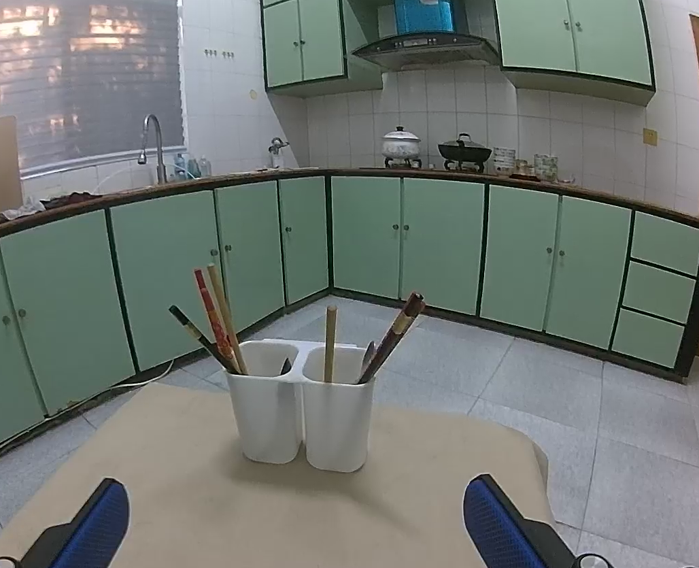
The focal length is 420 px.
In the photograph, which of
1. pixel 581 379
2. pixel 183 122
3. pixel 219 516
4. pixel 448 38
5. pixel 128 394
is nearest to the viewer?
pixel 219 516

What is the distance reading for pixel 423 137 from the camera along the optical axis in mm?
2608

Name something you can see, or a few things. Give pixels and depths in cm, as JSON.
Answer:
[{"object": "sink tap", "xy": [161, 169], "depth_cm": 190.2}]

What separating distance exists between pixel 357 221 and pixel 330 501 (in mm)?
2116

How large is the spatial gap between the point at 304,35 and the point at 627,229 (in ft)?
6.961

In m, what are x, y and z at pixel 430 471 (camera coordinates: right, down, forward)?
(0.095, 0.202, 0.421)

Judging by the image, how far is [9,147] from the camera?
1.107 meters

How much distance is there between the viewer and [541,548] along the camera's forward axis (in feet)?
0.232

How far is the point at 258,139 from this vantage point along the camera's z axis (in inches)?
103.91

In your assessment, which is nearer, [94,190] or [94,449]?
[94,449]

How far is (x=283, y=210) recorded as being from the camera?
2.140 m

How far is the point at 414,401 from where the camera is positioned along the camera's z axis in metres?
1.478

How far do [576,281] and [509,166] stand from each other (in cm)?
65.0

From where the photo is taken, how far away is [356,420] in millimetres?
393

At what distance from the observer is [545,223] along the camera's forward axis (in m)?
1.823

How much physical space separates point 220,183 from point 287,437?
1.541m

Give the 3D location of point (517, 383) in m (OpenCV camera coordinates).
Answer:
(0.701, 0.381, 1.584)

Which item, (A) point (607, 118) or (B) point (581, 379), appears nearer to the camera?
(B) point (581, 379)
